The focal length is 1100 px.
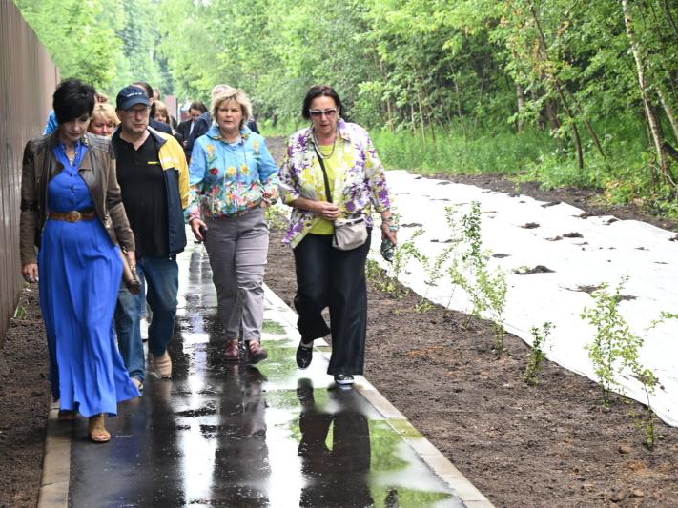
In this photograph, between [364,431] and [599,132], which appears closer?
[364,431]

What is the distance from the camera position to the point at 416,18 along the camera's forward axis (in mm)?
26976

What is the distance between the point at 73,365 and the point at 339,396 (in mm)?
1692

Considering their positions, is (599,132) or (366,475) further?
(599,132)

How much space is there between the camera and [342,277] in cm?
692

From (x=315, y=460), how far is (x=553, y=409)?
197cm

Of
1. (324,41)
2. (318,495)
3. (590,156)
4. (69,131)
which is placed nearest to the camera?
(318,495)

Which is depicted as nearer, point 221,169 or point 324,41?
point 221,169

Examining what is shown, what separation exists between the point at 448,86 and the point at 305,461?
27.6 metres

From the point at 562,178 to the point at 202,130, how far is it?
11146mm

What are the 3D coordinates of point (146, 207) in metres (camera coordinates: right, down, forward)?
(-1.21, -0.29, 6.92)

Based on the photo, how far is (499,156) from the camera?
25592 mm

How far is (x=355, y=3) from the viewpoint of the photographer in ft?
111

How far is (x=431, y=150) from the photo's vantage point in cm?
2939

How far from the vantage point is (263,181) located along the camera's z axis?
770 centimetres

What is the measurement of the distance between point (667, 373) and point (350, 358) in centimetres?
212

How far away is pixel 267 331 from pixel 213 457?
3.42 m

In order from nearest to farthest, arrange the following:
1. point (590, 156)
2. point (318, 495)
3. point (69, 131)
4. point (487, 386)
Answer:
point (318, 495)
point (69, 131)
point (487, 386)
point (590, 156)

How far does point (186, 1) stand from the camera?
79804 mm

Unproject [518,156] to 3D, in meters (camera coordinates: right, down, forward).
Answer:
(4.17, -2.26, 25.46)

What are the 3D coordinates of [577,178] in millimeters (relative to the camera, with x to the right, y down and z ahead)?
(4345, -1373, 19964)

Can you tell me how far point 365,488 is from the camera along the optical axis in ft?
16.2

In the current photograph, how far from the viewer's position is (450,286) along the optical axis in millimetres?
11026
